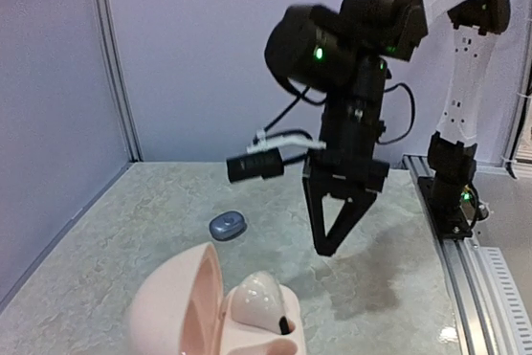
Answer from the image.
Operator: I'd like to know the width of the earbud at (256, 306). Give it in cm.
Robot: 1.3 cm.
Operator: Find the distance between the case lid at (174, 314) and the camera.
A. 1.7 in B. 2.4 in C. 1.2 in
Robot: B. 2.4 in
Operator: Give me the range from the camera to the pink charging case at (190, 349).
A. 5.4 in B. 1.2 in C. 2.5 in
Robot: C. 2.5 in
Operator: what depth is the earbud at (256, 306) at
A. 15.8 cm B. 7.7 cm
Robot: B. 7.7 cm
